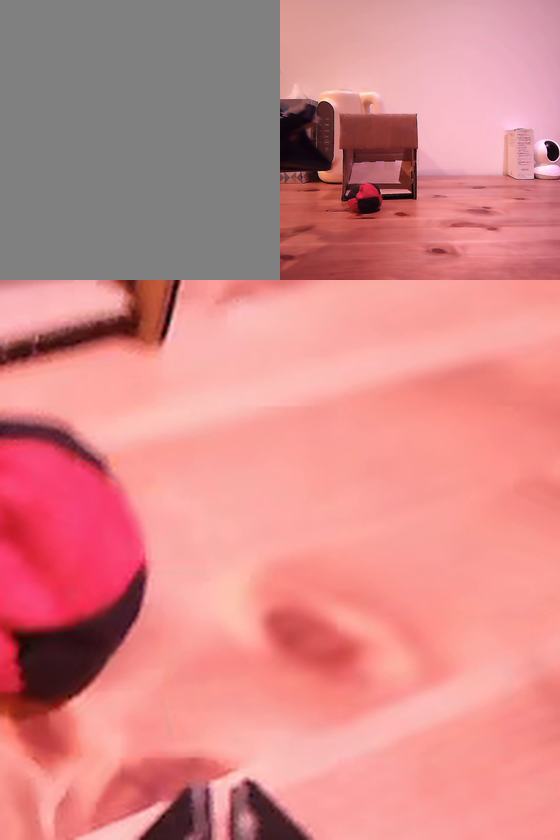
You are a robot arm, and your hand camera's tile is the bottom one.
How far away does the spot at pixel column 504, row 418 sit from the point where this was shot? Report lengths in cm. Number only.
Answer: 36.2
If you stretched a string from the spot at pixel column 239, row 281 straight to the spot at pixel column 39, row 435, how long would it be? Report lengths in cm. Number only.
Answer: 15.0
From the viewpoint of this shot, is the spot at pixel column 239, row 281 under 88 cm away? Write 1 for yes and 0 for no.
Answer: 1
